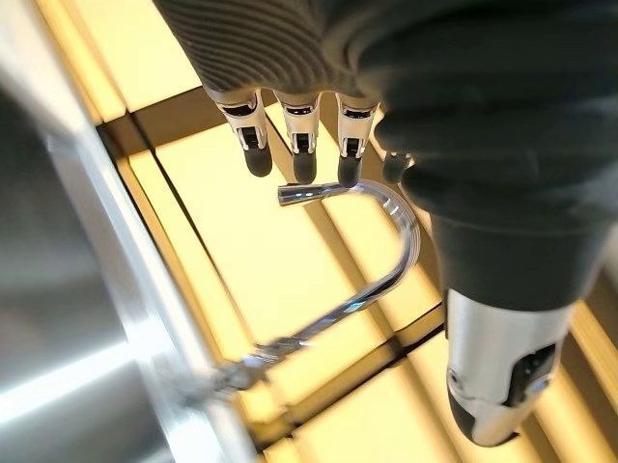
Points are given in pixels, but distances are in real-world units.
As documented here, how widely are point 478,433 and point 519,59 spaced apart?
100mm

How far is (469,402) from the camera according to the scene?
0.293ft

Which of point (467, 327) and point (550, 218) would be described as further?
point (467, 327)

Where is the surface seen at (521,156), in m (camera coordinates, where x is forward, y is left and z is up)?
(0.054, -0.037, 0.016)

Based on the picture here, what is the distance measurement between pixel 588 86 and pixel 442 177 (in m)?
0.03

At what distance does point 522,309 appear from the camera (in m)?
0.07

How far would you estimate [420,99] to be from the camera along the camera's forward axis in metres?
0.06

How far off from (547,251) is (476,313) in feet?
0.07

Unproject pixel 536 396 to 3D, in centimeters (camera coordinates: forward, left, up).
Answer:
(8.1, -5.9, -4.0)

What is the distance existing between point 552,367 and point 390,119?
7.3 cm

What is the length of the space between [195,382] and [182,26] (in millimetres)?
413

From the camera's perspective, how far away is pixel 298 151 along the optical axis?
0.637ft

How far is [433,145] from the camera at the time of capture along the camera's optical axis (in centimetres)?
6.2

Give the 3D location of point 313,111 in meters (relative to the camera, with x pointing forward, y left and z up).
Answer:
(0.161, 0.001, 0.073)

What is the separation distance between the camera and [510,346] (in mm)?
75

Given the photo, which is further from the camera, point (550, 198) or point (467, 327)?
point (467, 327)

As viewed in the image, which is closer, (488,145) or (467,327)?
(488,145)

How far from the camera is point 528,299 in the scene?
0.07 meters

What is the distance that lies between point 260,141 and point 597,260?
0.15m

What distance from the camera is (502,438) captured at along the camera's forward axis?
0.09m

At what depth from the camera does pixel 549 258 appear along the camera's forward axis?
0.06m
